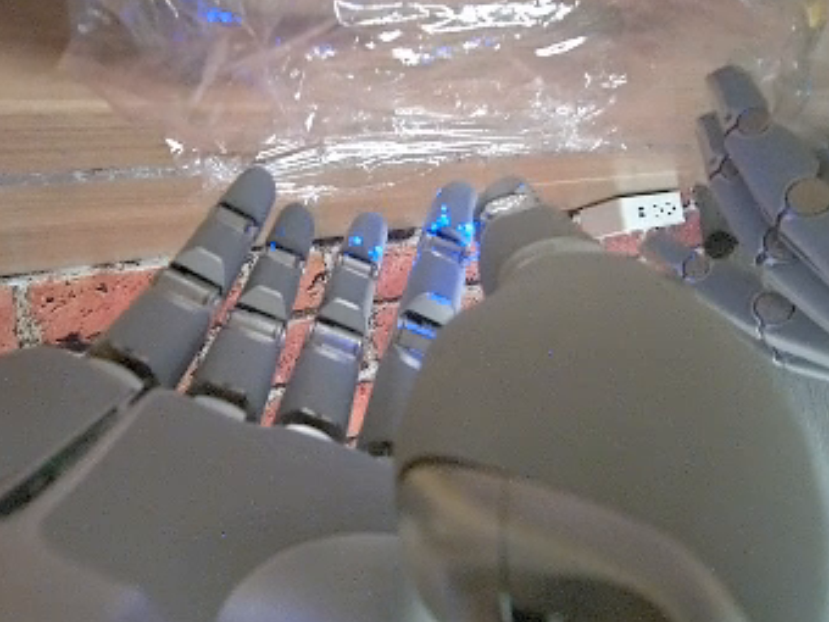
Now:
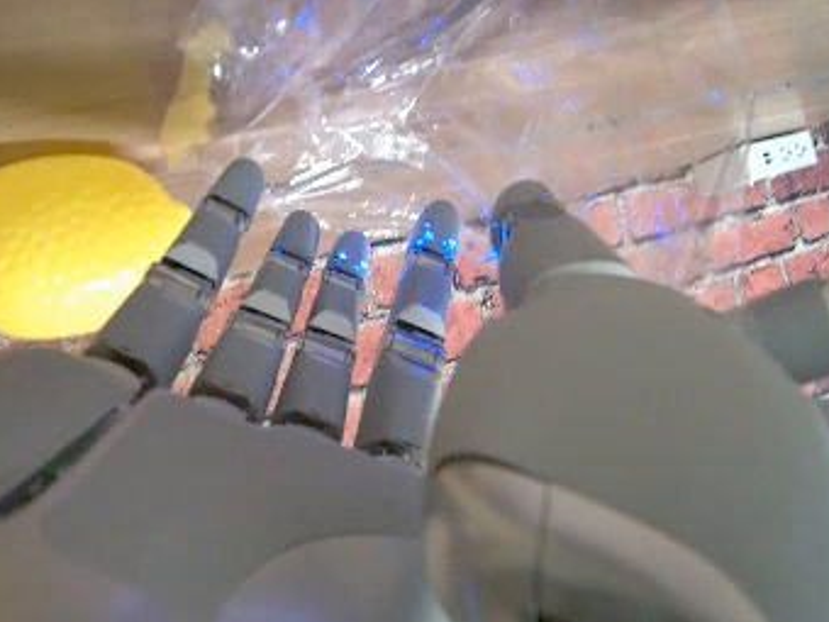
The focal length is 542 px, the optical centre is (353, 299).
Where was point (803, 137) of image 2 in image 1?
[673, 197]
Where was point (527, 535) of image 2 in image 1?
moved
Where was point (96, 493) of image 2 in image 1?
on the gripper
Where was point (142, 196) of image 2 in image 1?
out of view
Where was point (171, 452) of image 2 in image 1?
on the gripper
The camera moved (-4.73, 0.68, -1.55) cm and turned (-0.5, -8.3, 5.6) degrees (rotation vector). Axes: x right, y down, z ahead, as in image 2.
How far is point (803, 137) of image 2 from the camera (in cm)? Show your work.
In image 1: (673, 197)
Lens distortion: small, but non-square pixels can throw off triangulation
Depth ≈ 72.7 cm
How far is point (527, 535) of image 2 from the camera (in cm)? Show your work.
In image 1: it moved, so can't triangulate
Depth ≈ 4.5 cm
